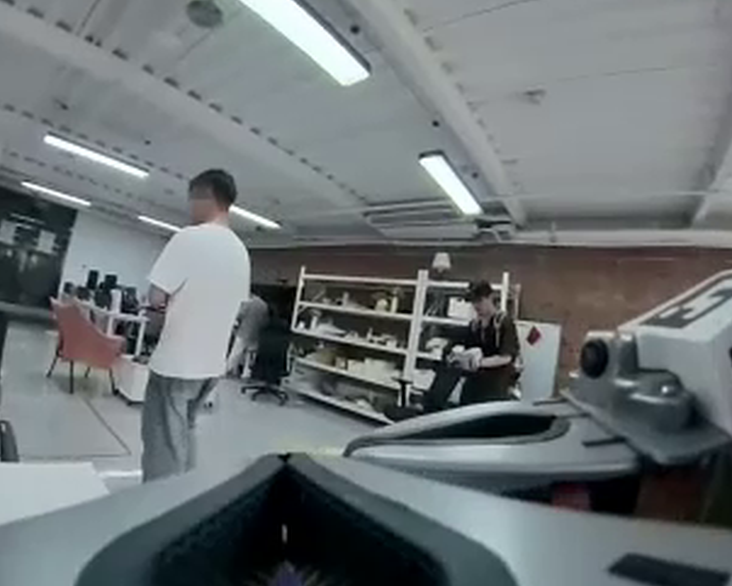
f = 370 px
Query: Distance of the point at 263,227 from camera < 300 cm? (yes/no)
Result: no
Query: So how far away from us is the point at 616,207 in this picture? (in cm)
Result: approximately 383.1 cm
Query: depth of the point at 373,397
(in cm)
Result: approximately 471.8 cm
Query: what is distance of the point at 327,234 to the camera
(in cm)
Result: approximately 545.4 cm
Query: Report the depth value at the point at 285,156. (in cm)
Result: approximately 370.4 cm
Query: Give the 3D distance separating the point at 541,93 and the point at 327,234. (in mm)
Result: approximately 3640 mm
